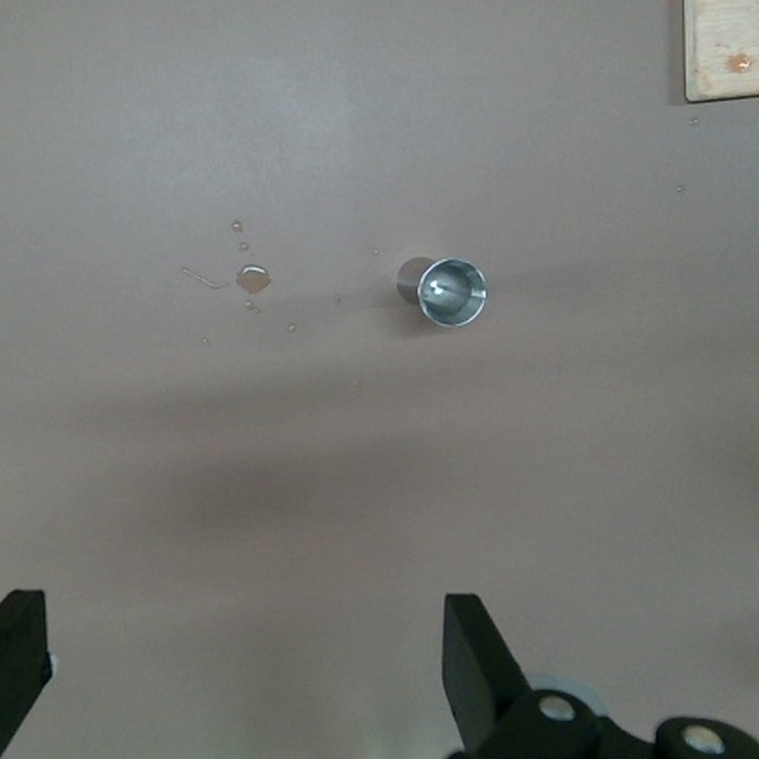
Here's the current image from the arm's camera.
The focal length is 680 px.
Is the closest approach of the TCP's axis to the small droplet stain @ (255, 279) within 5 cm? -> No
Distance the end effector must still advance to draw even with the small droplet stain @ (255, 279)? -> About 42.1 cm, forward only.
